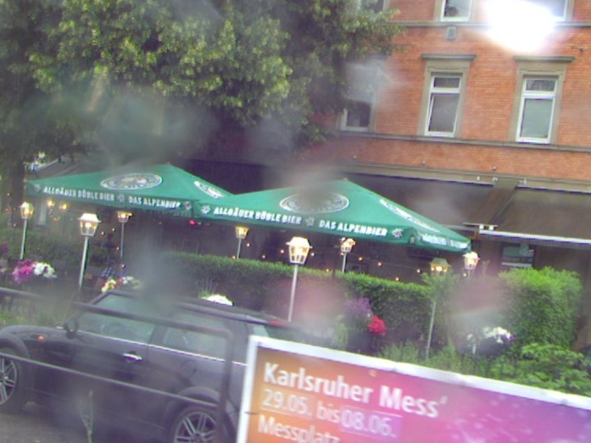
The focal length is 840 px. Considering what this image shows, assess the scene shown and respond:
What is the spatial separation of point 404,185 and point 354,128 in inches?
109

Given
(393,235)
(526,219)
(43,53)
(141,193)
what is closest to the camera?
(393,235)

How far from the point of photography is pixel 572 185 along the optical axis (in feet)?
80.1

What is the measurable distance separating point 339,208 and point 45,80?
26.7ft

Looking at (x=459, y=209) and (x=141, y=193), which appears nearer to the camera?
(x=141, y=193)

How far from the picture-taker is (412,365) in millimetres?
11826

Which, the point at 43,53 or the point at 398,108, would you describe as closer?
the point at 43,53

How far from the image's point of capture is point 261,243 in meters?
27.9

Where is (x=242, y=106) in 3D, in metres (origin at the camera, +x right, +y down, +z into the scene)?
(-1.28, -2.64, 20.17)

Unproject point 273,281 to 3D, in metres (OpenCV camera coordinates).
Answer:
(-0.55, 1.42, 20.32)

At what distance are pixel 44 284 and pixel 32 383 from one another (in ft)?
24.8

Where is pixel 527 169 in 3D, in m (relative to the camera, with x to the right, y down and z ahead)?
(6.73, -1.42, 24.98)

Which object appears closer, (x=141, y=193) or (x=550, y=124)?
(x=141, y=193)

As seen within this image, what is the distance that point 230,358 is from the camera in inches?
283

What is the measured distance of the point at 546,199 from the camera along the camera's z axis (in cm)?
2419

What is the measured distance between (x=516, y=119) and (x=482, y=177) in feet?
6.21

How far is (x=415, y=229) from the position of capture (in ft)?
43.2

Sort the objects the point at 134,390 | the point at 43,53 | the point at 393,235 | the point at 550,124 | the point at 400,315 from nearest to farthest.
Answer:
the point at 134,390
the point at 393,235
the point at 400,315
the point at 43,53
the point at 550,124

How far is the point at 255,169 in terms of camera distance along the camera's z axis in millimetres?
28628

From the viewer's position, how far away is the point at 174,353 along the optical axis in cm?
716

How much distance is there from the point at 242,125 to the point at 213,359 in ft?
43.8

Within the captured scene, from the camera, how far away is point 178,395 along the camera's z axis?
6.88 meters

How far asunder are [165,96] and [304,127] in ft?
20.2
